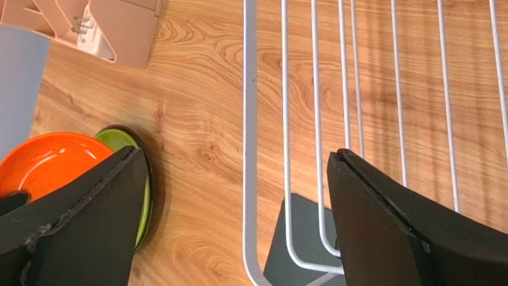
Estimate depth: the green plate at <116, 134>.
54.3 cm
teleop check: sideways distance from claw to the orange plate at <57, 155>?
left 18.6 cm
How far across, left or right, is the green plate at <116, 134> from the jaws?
left 13.7 cm
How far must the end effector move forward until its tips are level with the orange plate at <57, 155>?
18.8 cm
